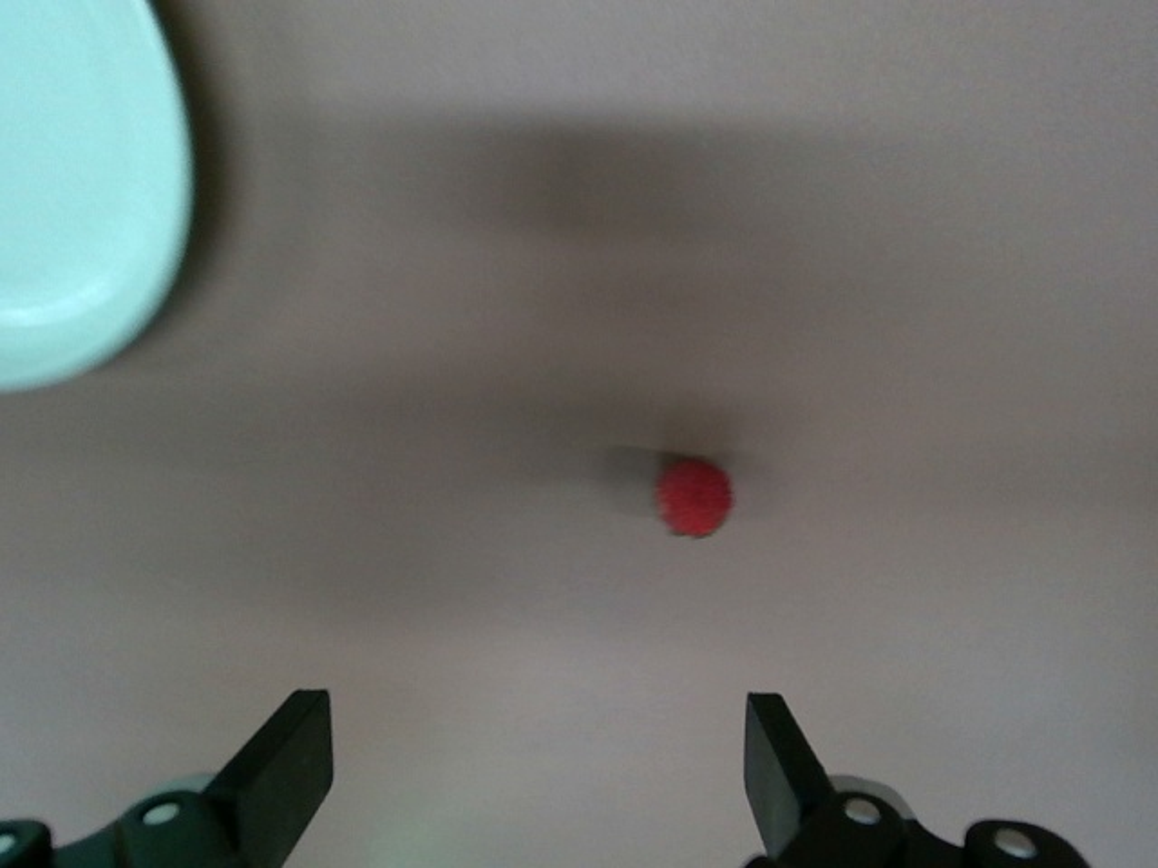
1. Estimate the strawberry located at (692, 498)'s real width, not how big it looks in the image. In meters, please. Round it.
That'd be about 0.03 m.
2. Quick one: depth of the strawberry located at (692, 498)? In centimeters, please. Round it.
Approximately 28 cm.
